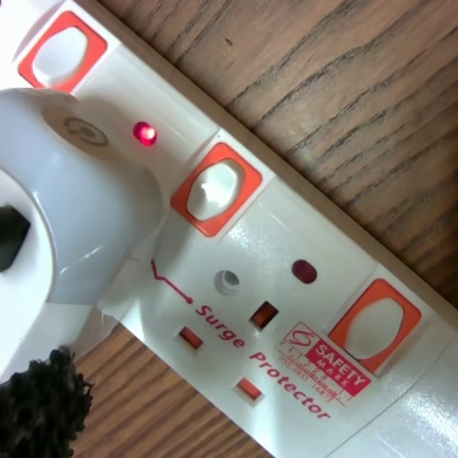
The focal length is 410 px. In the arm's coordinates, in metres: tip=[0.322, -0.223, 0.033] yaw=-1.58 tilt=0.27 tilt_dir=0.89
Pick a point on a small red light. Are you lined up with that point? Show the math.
Small red light: at (146, 134)
Spot straight below the gripper: (303, 344)
Error right in the image ≈ -0.042 m
Error up in the image ≈ 0.054 m
Image right, in the arm's axes = (cos(yaw), sin(yaw)) = (cos(-1.58), sin(-1.58)) = (-0.009, -1.000)
Image up, in the arm's axes = (-sin(yaw), cos(yaw)) = (1.000, -0.009)
Move = error right · image right + error up · image up = -0.042 · (-0.009, -1.000) + 0.054 · (1.000, -0.009) = (0.054, 0.042) m
Target = tip + move = (0.322, -0.223) + (0.054, 0.042) = (0.376, -0.181) m
Length of the move = √(0.054² + 0.042²) = 0.068 m
Lined up (within 0.02 m)? 0.068 ≥ 0.02, so no
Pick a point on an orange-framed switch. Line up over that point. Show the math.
Orange-framed switch: at (381, 318)
Spot straight below the gripper: (303, 344)
Error right in the image ≈ 0.020 m
Error up in the image ≈ 0.008 m
Image right, in the arm's axes = (cos(yaw), sin(yaw)) = (cos(-1.58), sin(-1.58)) = (-0.009, -1.000)
Image up, in the arm's axes = (-sin(yaw), cos(yaw)) = (1.000, -0.009)
Move = error right · image right + error up · image up = 0.020 · (-0.009, -1.000) + 0.008 · (1.000, -0.009) = (0.008, -0.020) m
Target = tip + move = (0.322, -0.223) + (0.008, -0.020) = (0.330, -0.243) m
Length of the move = √(0.008² + (-0.020)²) = 0.022 m
Lined up before the move (within 0.02 m)? 0.022 ≥ 0.02, so no
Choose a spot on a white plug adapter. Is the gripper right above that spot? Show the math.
White plug adapter: at (33, 159)
Spot straight below the gripper: (303, 344)
Error right in the image ≈ -0.046 m
Error up in the image ≈ 0.051 m
Image right, in the arm's axes = (cos(yaw), sin(yaw)) = (cos(-1.58), sin(-1.58)) = (-0.009, -1.000)
Image up, in the arm's axes = (-sin(yaw), cos(yaw)) = (1.000, -0.009)
Move = error right · image right + error up · image up = -0.046 · (-0.009, -1.000) + 0.051 · (1.000, -0.009) = (0.051, 0.046) m
Target = tip + move = (0.322, -0.223) + (0.051, 0.046) = (0.373, -0.177) m
Length of the move = √(0.051² + 0.046²) = 0.069 m
Lined up (within 0.02 m)? 0.069 ≥ 0.02, so no
